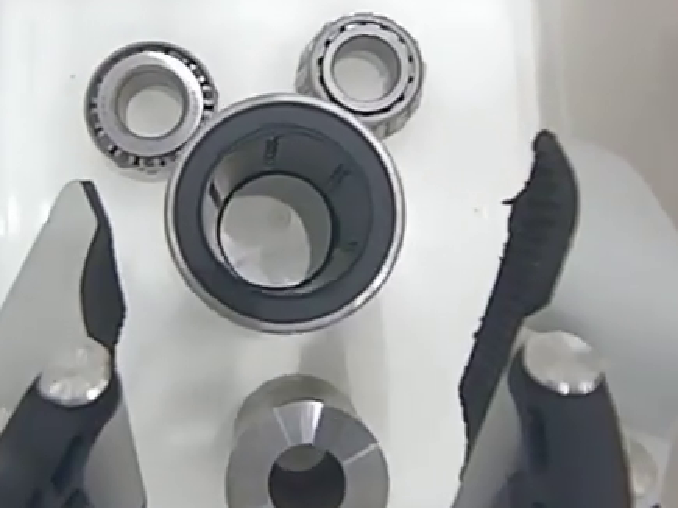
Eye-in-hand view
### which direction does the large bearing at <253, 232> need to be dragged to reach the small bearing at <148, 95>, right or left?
left

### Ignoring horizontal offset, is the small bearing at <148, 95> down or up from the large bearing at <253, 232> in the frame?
up

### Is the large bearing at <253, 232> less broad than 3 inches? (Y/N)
Y

